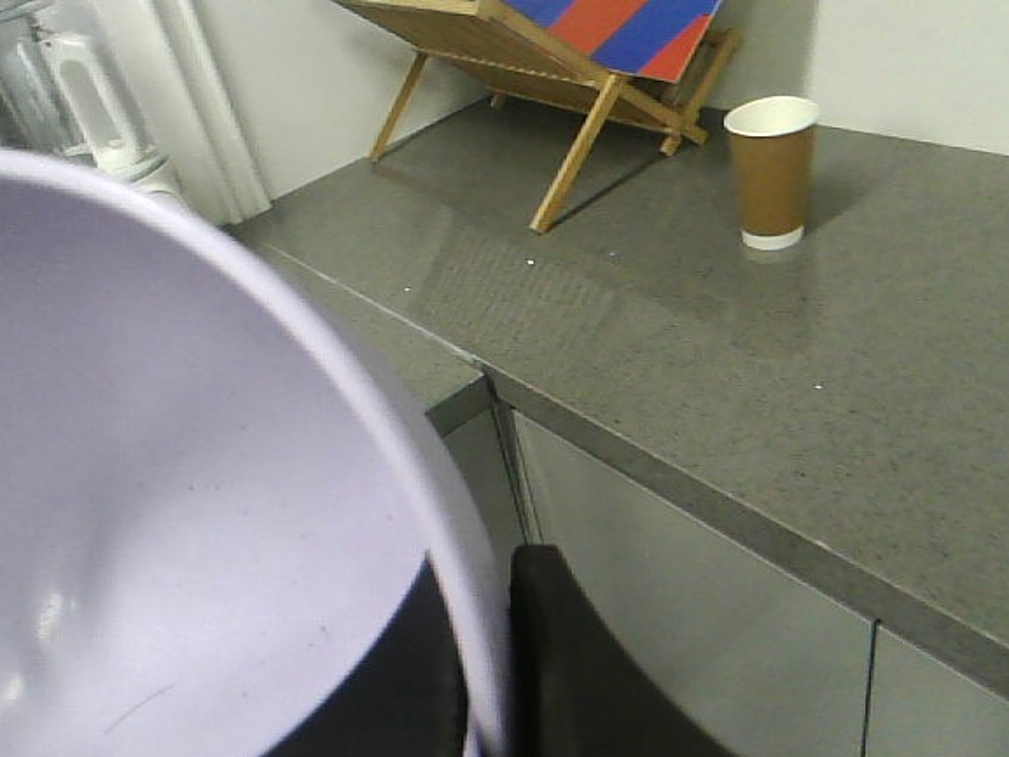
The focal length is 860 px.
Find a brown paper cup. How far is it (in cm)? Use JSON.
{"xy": [770, 130], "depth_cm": 88.3}
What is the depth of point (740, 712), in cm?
81.7
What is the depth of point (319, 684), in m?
0.156
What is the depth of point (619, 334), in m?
0.831
